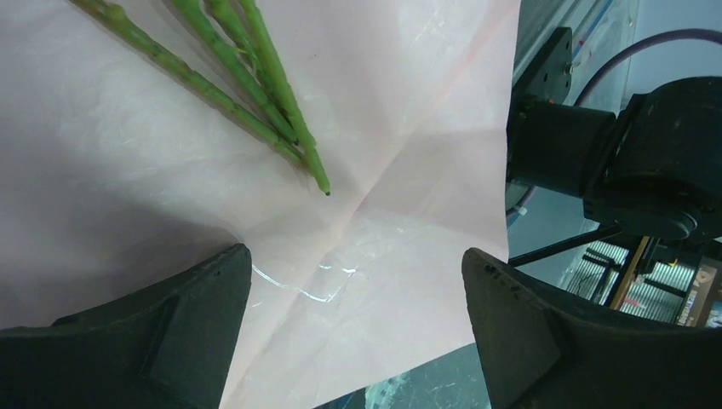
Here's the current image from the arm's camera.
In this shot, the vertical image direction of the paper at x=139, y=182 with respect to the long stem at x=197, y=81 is down.
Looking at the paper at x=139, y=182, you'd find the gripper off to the right in this shot.
